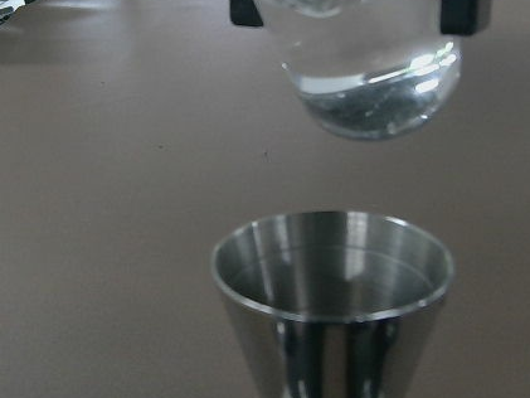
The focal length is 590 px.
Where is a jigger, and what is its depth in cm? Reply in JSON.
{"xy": [334, 294], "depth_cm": 14.0}
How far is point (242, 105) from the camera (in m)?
0.567
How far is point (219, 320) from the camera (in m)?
0.338
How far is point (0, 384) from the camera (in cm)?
31.3
